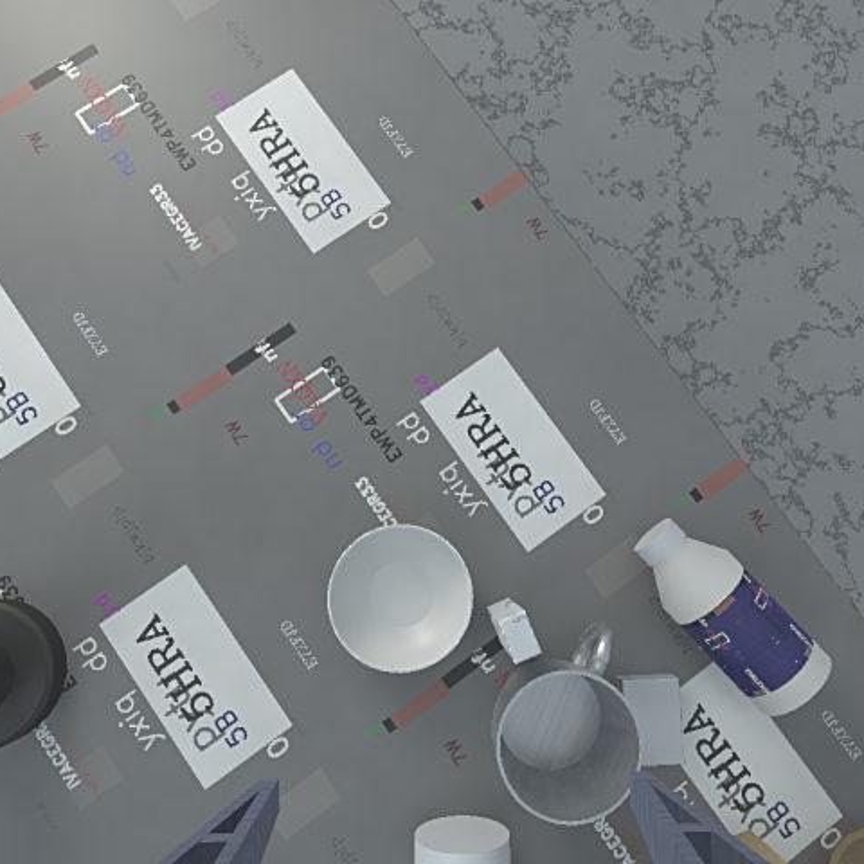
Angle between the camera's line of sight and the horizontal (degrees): 82°
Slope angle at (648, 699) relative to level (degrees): 0°
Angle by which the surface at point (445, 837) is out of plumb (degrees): 0°
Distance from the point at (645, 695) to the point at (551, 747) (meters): 0.07 meters
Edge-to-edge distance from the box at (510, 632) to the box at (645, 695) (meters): 0.07 meters
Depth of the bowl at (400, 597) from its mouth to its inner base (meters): 0.03 meters
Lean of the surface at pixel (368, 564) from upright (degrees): 57°
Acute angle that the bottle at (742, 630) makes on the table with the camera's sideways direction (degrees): 47°
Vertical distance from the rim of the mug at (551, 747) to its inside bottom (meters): 0.07 meters
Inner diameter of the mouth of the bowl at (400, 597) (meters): 0.09 meters
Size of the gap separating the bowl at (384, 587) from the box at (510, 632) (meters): 0.01 meters
